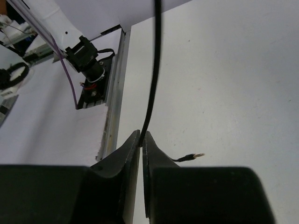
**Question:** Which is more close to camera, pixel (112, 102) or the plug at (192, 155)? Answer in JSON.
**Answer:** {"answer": "plug at (192, 155)"}

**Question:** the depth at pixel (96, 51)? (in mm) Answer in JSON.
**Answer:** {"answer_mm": 528}

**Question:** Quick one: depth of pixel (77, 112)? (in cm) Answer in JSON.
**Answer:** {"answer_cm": 55.4}

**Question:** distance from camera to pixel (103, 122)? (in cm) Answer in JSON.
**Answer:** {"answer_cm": 47.6}

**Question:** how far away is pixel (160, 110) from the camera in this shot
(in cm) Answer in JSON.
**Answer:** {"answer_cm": 42.6}

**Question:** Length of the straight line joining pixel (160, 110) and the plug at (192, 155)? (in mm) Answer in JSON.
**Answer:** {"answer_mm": 136}

